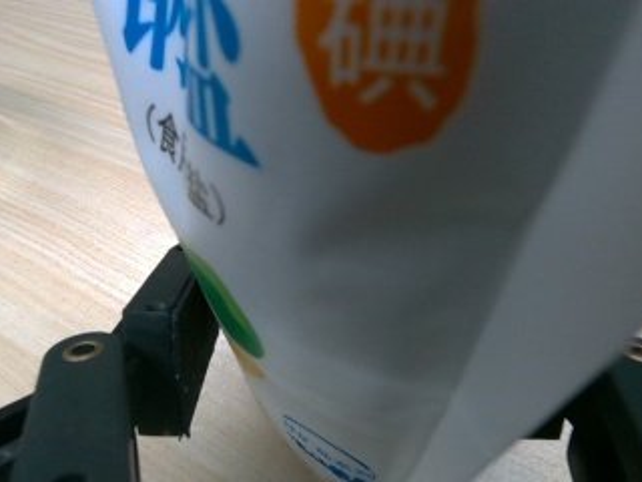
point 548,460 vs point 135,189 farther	point 135,189
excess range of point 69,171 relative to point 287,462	2.9 inches
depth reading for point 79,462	1.8 inches
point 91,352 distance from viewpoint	2.5 inches
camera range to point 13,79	9.3 inches
